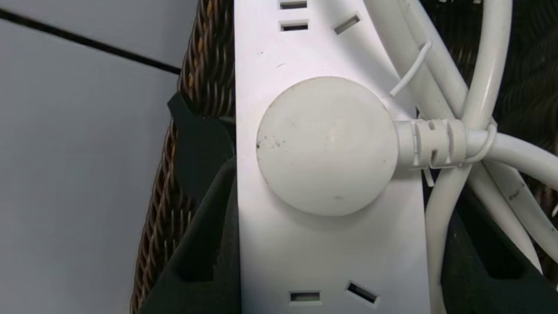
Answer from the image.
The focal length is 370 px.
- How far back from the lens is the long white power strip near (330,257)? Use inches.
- Estimated at 4.0 inches.
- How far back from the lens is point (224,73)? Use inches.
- Estimated at 8.9 inches.
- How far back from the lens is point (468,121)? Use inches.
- Estimated at 3.6 inches.
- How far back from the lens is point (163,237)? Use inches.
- Estimated at 9.1 inches.
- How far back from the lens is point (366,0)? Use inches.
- Estimated at 3.7 inches.
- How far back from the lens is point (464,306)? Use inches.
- Estimated at 3.4 inches.
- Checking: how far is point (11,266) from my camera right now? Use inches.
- Roughly 7.5 inches.
